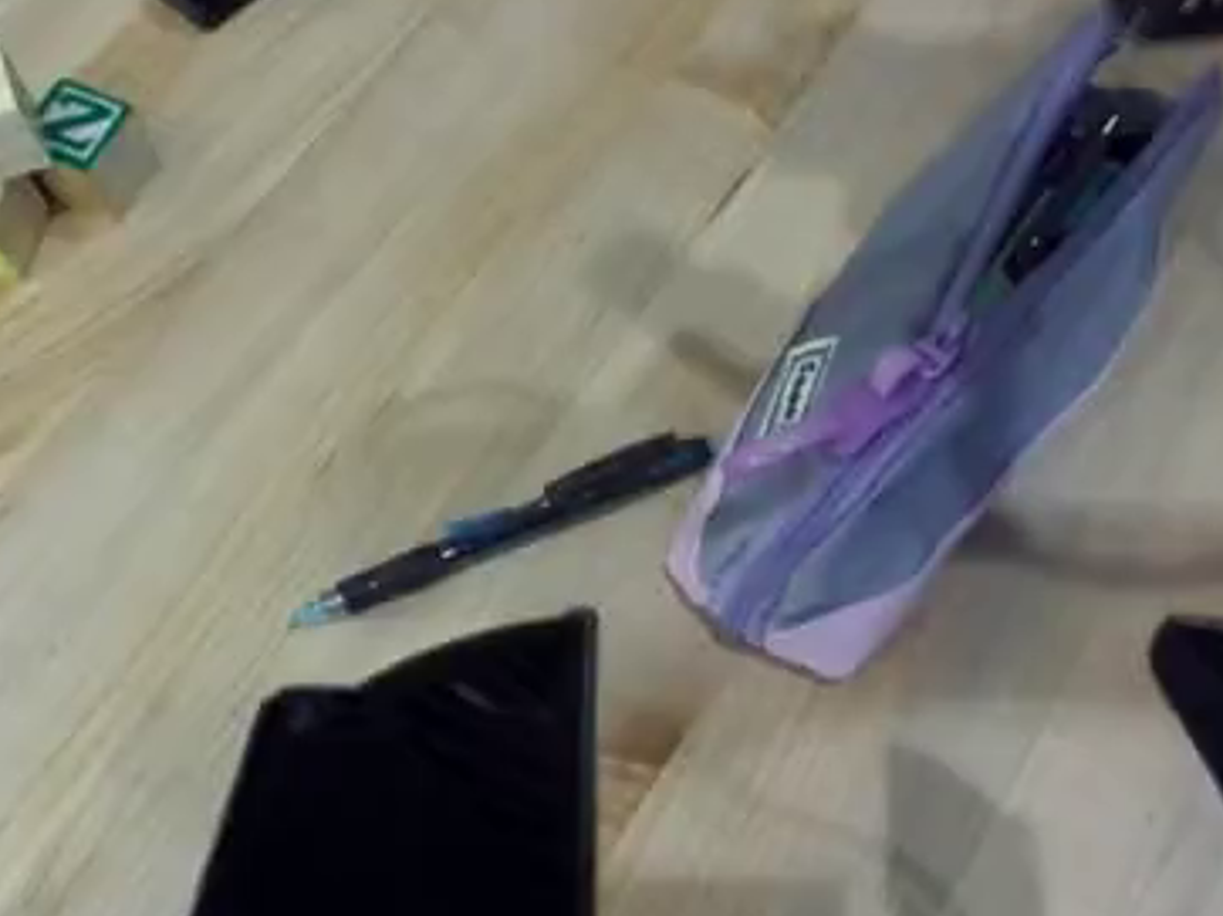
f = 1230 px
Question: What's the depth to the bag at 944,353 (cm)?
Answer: 30.9 centimeters.

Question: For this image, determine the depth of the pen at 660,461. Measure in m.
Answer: 0.400 meters.

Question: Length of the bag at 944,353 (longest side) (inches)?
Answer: 8.3 inches.

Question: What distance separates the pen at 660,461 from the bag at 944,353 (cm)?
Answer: 11.5 centimeters.

